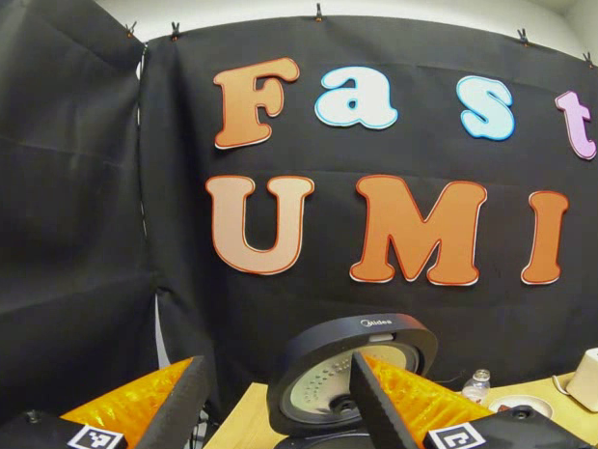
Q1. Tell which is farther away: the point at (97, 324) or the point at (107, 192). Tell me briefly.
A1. the point at (107, 192)

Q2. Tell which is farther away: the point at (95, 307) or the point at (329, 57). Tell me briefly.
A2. the point at (329, 57)

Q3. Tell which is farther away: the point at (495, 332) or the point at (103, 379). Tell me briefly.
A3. the point at (495, 332)

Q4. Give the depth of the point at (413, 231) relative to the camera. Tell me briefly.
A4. Roughly 778 mm from the viewpoint.

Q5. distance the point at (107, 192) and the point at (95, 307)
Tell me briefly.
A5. Straight line: 375 mm.

